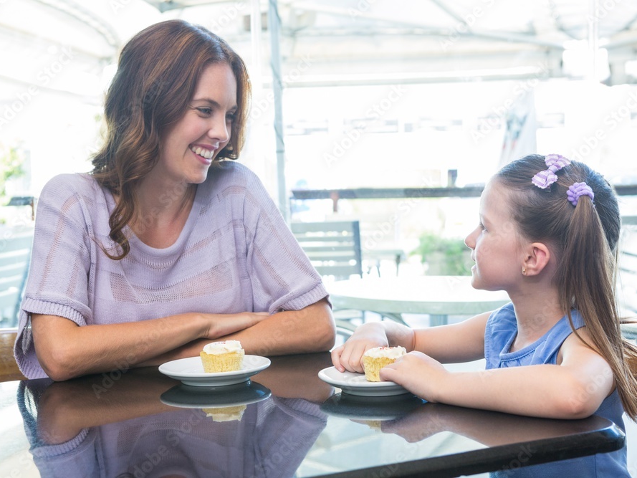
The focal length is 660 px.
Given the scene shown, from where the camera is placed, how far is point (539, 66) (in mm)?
4613

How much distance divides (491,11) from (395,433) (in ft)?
13.9

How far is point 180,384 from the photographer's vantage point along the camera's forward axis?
1251mm

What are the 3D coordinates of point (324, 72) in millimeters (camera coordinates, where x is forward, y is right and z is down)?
(4688, 46, -1191)

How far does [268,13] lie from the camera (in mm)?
4557

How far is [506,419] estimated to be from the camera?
0.97m

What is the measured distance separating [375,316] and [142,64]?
4.34 meters

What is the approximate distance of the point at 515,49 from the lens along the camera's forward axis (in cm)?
462

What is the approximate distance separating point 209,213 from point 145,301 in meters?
0.31

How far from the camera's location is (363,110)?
4.64 meters

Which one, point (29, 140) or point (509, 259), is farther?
point (29, 140)

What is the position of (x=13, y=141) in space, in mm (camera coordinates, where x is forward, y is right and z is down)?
(3537, -1643, -526)

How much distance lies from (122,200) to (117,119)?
244 millimetres

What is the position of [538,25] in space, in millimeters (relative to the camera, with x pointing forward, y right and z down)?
(4586, 1532, -1487)

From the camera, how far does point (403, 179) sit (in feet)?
15.4

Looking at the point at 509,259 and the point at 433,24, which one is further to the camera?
the point at 433,24

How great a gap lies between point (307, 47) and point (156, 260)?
11.0 ft

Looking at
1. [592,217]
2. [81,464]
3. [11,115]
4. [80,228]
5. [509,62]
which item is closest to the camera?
[81,464]

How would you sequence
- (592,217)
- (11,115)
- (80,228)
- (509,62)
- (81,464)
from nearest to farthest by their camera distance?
(81,464), (592,217), (80,228), (11,115), (509,62)

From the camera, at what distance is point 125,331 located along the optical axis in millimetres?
1395

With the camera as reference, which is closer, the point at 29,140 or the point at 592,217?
the point at 592,217

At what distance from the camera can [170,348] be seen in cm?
143

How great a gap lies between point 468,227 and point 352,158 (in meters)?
0.97
